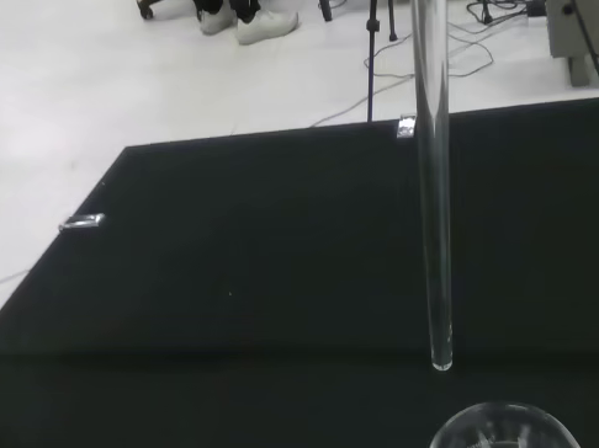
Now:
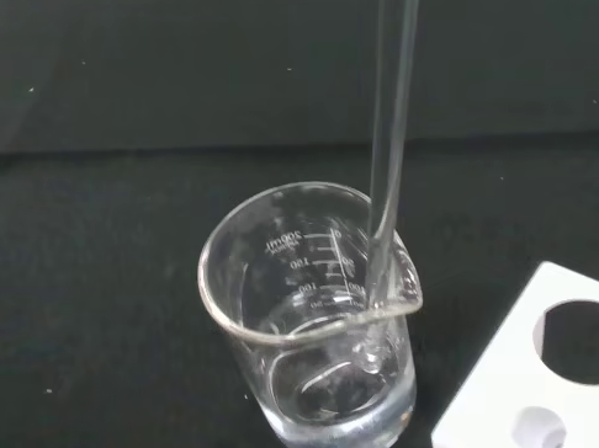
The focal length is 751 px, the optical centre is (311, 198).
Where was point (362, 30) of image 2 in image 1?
[501, 251]
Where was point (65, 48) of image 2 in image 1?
[251, 258]
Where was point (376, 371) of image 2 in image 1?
out of view
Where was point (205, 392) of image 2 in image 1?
out of view
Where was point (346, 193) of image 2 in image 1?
[533, 411]
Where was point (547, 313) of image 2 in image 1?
out of view
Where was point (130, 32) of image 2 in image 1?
[303, 246]
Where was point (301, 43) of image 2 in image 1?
[449, 261]
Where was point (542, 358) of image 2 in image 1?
out of view
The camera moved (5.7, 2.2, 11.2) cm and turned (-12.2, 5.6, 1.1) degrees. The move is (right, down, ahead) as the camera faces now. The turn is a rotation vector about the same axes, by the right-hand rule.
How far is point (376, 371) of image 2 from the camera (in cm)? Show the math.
Same point in image 1: out of view, so can't triangulate
Estimated depth ≈ 27.1 cm
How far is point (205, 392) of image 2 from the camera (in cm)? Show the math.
Same point in image 1: out of view, so can't triangulate
Estimated depth ≈ 33.1 cm
